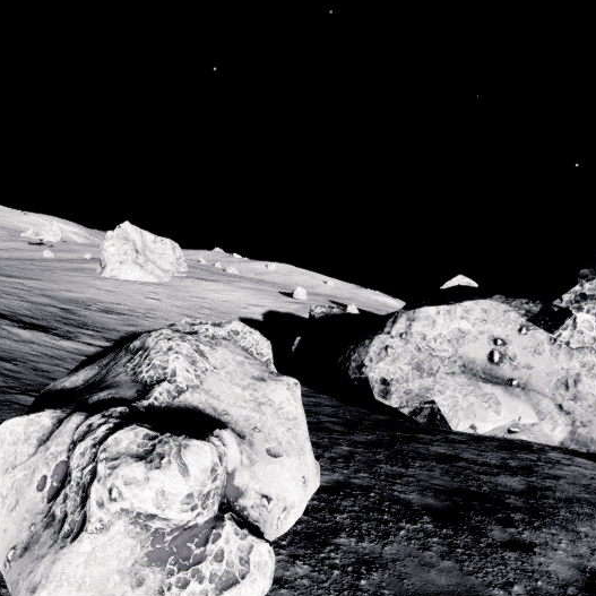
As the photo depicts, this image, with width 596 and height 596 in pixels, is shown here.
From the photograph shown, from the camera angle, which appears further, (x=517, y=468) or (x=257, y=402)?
(x=517, y=468)

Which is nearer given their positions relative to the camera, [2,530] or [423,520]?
[2,530]

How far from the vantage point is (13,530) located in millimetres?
3161

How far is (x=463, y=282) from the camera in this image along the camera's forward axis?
114 ft

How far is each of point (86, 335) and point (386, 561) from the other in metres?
19.9

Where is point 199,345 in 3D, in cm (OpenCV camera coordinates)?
(-168, 83, 605)

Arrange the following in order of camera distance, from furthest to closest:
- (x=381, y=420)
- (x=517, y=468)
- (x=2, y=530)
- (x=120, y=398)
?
(x=381, y=420), (x=517, y=468), (x=120, y=398), (x=2, y=530)

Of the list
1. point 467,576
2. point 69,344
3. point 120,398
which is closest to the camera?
point 120,398

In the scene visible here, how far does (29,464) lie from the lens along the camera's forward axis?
352cm

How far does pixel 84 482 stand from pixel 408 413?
12315 millimetres

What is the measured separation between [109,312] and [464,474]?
2655 centimetres

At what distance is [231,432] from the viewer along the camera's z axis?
3.93 m

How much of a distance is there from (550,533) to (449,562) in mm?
3208

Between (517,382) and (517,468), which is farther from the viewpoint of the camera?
(517,382)

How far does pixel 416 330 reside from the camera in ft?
49.1

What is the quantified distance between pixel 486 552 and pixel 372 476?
2.72 metres

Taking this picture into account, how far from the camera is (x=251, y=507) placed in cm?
366

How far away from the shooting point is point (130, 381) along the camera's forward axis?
500 centimetres

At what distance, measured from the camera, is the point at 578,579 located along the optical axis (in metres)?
5.51

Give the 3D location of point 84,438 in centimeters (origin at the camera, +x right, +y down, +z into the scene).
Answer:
(-200, 132, 323)

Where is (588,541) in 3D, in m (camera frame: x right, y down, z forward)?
(5.63, 4.75, 6.91)

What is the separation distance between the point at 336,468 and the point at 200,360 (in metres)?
4.59

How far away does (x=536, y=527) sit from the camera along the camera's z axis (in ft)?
23.2
